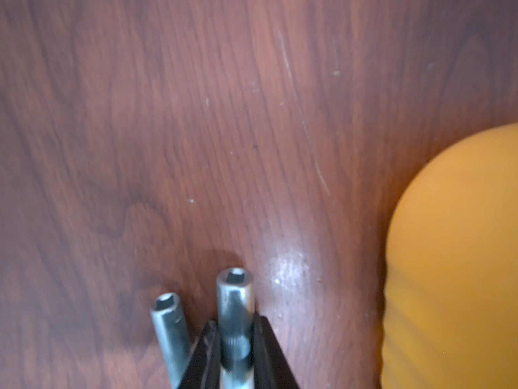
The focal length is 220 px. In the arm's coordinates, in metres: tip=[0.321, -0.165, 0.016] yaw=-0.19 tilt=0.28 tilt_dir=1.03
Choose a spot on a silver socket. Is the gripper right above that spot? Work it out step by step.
Silver socket: pixel (235, 294)
Where the gripper would land: (239, 320)
Gap right in the image ≈ -0.003 m
Gap up in the image ≈ 0.020 m
Image right, in the arm's axes = (cos(yaw), sin(yaw)) = (cos(-0.19), sin(-0.19)) = (0.982, -0.189)
Image up, in the arm's axes = (-sin(yaw), cos(yaw)) = (0.189, 0.982)
Move = gap right * image right + gap up * image up = -0.003 * (0.982, -0.189) + 0.020 * (0.189, 0.982) = (0.001, 0.020) m
Goal = tip + move = (0.321, -0.165) + (0.001, 0.020) = (0.322, -0.145) m
Length of the move = sqrt(0.001^2 + 0.020^2) = 0.02002 m
Lined up (within 0.02 m)? 0.02002 >= 0.02, so no
